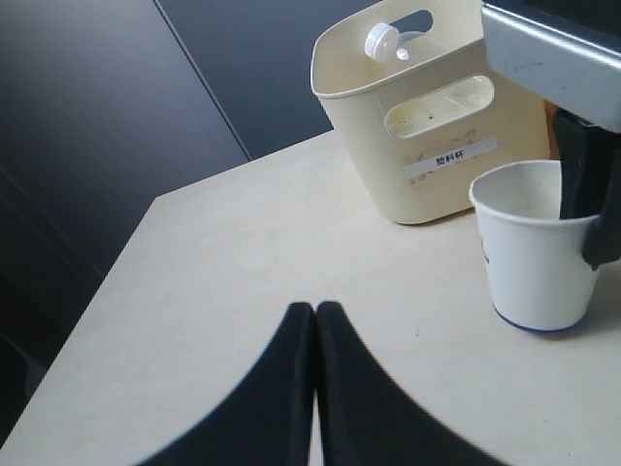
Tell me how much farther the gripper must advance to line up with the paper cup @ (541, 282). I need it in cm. The paper cup @ (541, 282) is 14.9 cm ahead.
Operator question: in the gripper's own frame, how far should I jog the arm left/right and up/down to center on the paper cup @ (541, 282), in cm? Move 13.5 cm to the right and 6.6 cm down.
